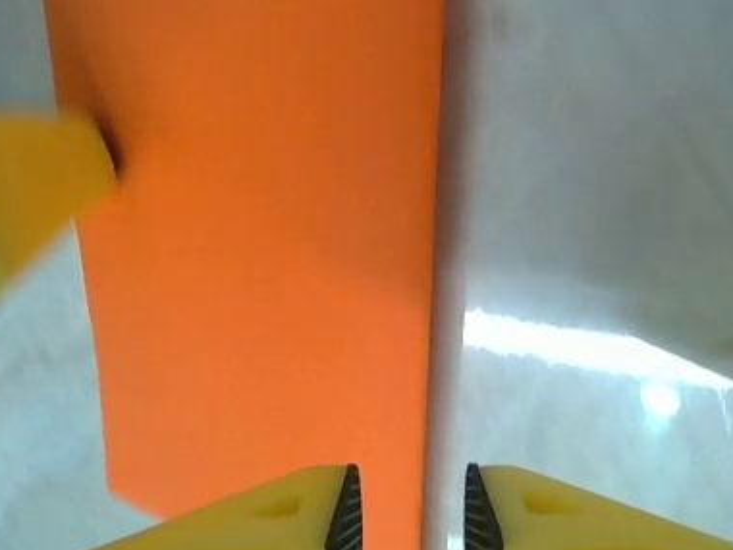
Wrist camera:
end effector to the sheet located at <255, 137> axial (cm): 5.9
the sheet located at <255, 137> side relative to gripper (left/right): left
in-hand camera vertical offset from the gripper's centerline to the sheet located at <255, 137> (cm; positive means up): 2.6
